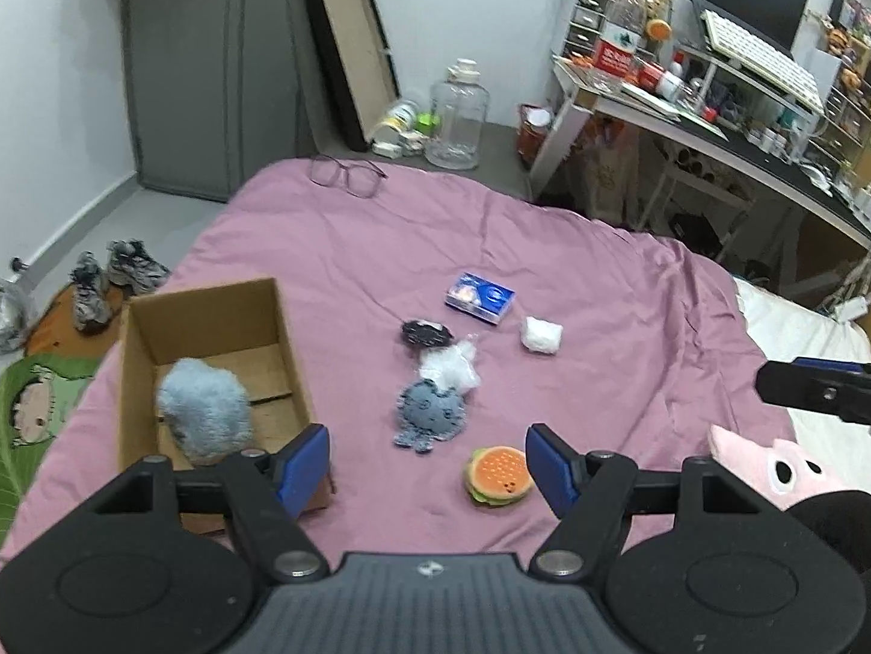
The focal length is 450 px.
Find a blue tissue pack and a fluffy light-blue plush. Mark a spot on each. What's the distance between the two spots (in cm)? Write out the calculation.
Blue tissue pack: at (471, 294), depth ≈ 54.2 cm
Fluffy light-blue plush: at (204, 406), depth ≈ 32.1 cm
Offset in the image plane ≈ 25.2 cm
Depth offset = 54.2 - 32.1 = 22.1 cm
Total distance = √(offset in the image plane² + depth offset²) = √(25.2² + 22.1²) = 33.5 cm
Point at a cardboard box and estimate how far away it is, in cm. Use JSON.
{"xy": [234, 327], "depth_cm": 42.4}
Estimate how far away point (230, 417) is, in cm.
33.1
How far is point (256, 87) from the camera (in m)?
1.17
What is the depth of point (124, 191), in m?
1.36
